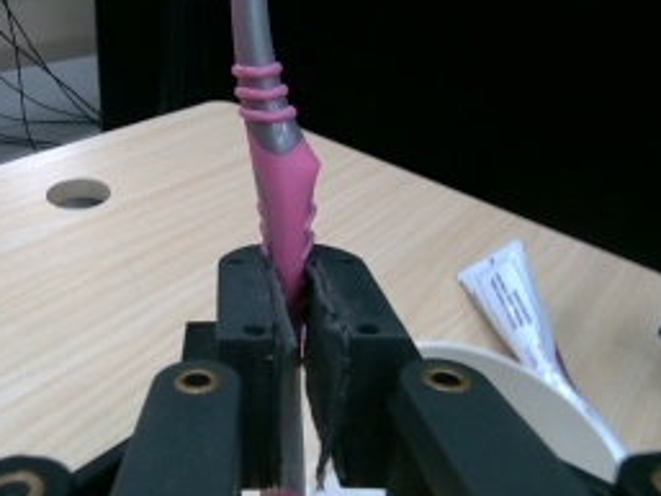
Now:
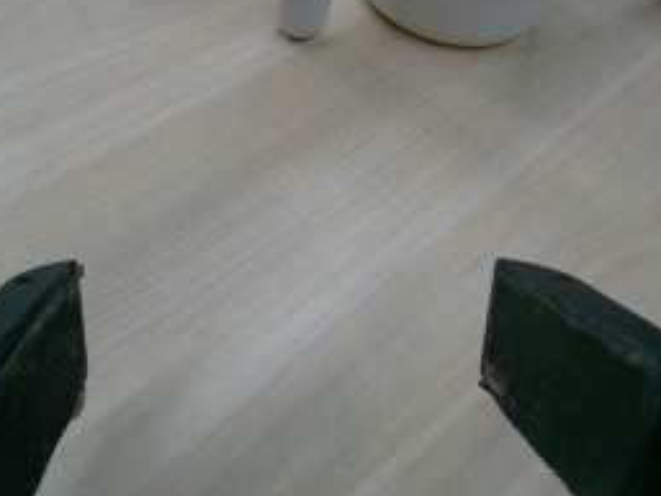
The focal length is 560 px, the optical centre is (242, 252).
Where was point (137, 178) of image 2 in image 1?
out of view
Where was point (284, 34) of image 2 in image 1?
out of view
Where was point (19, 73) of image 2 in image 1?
out of view
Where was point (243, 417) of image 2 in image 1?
out of view
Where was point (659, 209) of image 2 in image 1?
out of view
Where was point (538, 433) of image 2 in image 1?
on the gripper
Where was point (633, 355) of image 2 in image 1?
on the gripper
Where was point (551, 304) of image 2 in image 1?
on the gripper
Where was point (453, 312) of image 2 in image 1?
out of view
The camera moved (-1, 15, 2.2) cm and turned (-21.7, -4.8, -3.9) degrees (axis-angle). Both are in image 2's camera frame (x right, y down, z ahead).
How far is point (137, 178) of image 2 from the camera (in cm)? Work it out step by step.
In image 1: out of view, so can't triangulate
Estimated depth ≈ 15.8 cm
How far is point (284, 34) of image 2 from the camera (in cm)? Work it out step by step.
In image 1: out of view, so can't triangulate
Estimated depth ≈ 19.9 cm
